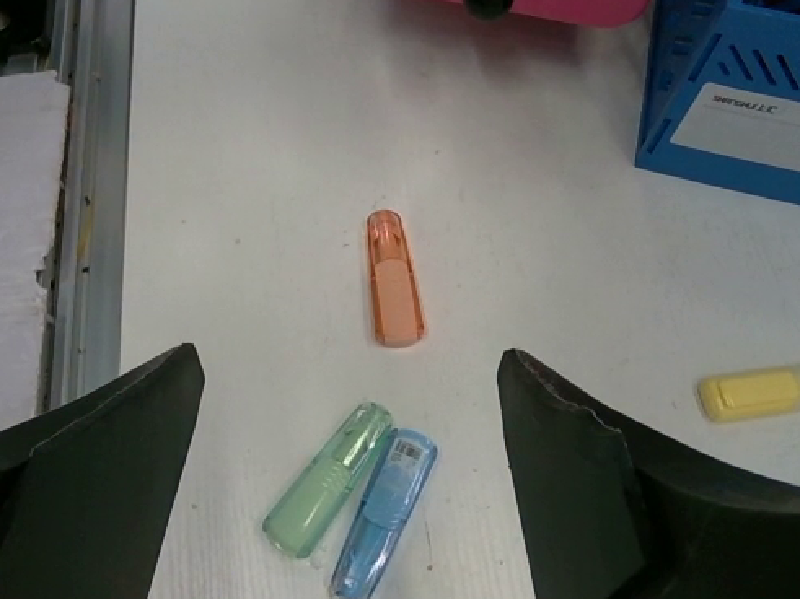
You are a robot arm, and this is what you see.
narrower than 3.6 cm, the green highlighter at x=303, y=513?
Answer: Yes
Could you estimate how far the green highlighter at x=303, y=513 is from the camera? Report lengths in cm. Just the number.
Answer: 30.6
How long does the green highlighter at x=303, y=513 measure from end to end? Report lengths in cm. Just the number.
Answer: 8.4
